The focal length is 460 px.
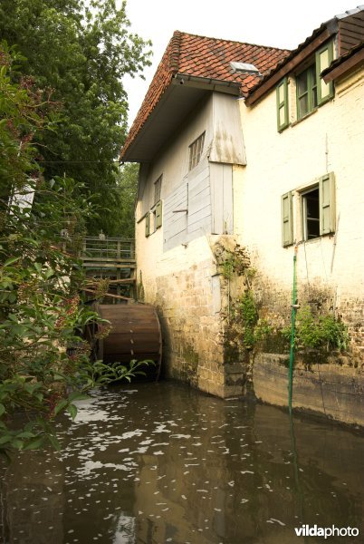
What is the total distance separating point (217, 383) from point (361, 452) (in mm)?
3931

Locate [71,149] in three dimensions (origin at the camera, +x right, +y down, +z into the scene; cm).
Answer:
(-335, -373, 1390)

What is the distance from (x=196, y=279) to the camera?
398 inches

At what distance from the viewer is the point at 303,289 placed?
7480 mm

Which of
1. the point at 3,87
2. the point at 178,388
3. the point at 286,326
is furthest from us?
the point at 178,388

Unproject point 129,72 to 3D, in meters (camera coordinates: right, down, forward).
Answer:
(-1.94, -7.31, 16.72)

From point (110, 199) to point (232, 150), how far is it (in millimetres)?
6979

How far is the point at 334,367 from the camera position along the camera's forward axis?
6590 millimetres

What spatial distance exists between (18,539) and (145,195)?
12.7m

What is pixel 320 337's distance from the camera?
22.2 ft

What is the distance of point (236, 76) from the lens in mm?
9562

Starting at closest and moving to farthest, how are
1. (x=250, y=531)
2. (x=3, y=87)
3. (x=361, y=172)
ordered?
1. (x=3, y=87)
2. (x=250, y=531)
3. (x=361, y=172)

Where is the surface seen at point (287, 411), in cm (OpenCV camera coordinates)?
(173, 228, 750)

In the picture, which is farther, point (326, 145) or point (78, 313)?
point (326, 145)

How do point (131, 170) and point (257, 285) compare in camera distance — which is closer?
point (257, 285)

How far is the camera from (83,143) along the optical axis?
1412 centimetres

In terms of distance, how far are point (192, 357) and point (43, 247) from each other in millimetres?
8138

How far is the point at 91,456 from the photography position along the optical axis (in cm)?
539

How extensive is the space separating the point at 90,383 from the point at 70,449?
12.8 ft

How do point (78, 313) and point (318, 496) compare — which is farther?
point (318, 496)

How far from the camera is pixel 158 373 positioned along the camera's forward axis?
11570 millimetres

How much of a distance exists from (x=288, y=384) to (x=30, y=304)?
6.01 meters

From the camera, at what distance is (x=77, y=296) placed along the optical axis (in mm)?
2631
